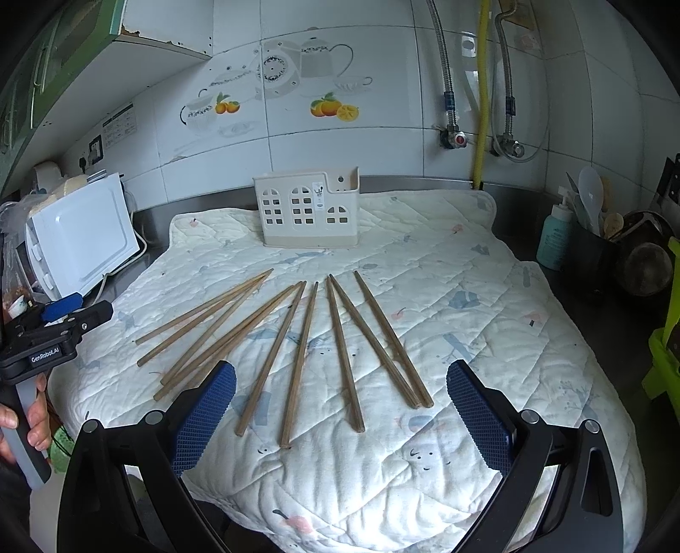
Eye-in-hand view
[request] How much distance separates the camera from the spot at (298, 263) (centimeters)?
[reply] Approximately 44 cm
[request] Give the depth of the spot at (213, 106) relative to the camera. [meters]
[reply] Approximately 0.45 m
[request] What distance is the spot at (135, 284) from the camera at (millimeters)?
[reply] Approximately 429 mm
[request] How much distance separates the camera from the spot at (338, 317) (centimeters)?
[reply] Approximately 31 cm
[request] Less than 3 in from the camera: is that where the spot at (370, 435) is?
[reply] No
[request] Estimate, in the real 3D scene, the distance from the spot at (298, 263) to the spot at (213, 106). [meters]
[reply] Approximately 0.44 m
